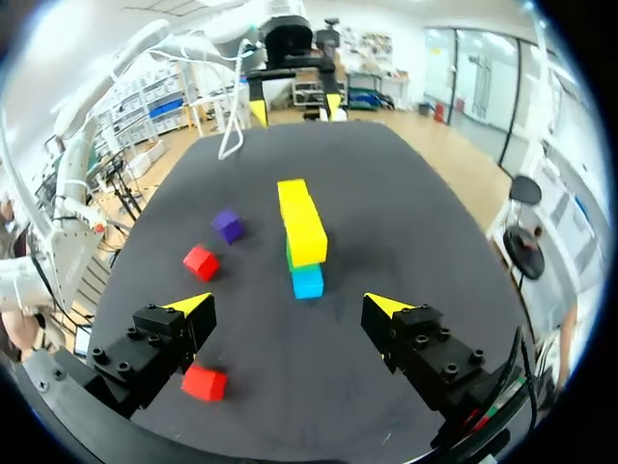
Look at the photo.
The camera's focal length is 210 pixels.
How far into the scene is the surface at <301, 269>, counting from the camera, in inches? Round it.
8 in
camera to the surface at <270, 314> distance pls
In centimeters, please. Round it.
21 cm
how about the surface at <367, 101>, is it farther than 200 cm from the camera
yes
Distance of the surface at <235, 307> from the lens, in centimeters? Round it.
22 cm
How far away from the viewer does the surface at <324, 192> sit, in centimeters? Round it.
35 cm
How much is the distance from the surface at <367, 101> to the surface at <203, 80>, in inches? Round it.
128 in
